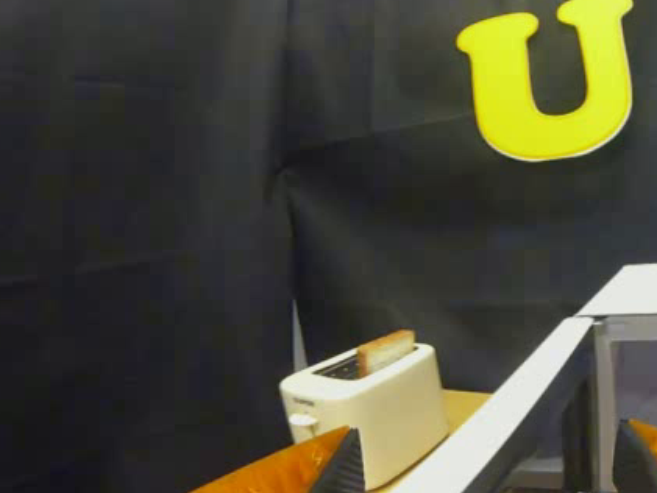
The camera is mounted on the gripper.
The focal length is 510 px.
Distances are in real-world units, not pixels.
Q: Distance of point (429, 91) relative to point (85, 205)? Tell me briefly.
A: approx 64.5 centimetres
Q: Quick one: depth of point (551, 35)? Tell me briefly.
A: Looks like 71.4 centimetres.
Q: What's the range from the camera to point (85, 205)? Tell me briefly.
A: About 79.0 centimetres from the camera.
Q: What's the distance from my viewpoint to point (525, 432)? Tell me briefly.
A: Approximately 23.7 centimetres.
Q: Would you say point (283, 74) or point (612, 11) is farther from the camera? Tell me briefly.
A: I'd go with point (283, 74).
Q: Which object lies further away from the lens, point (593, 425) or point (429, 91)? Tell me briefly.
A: The more distant is point (429, 91).
